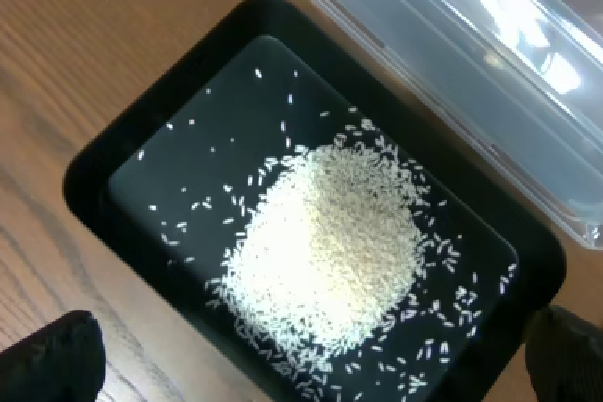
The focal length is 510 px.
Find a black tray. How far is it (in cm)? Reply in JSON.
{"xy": [211, 93], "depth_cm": 35.2}
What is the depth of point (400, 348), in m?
0.329
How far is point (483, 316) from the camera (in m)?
0.341
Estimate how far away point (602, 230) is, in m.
0.363
